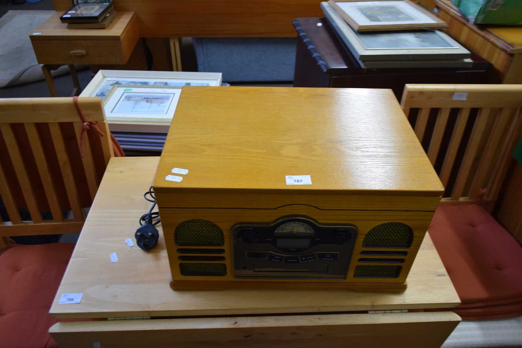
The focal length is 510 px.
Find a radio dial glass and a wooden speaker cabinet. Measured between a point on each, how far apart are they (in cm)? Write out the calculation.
Radio dial glass: pixel (295, 229), depth ≈ 84.6 cm
Wooden speaker cabinet: pixel (299, 212), depth ≈ 81.5 cm
Difference across the image ≈ 3.0 cm
Depth difference = 84.6 - 81.5 = 3.1 cm
Distance = √(difference across the image² + depth difference²) = √(3.0² + 3.1²) = 4.3 cm
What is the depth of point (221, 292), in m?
0.938
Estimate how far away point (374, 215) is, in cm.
82.1
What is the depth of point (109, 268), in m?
0.966
